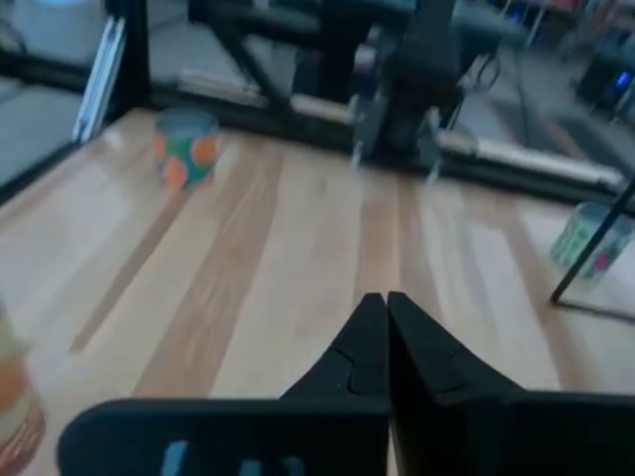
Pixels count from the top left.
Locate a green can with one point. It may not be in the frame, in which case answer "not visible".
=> (576, 237)
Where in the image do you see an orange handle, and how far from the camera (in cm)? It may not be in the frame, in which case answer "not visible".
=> not visible
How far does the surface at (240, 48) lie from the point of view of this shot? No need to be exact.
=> 52 centimetres
